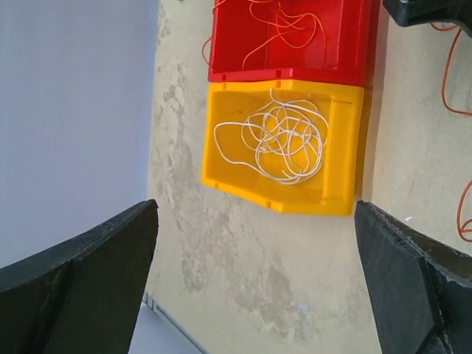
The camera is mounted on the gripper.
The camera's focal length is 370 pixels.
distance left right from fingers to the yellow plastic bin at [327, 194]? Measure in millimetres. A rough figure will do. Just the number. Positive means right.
57

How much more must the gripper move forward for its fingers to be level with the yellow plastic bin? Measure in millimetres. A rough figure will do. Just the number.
114

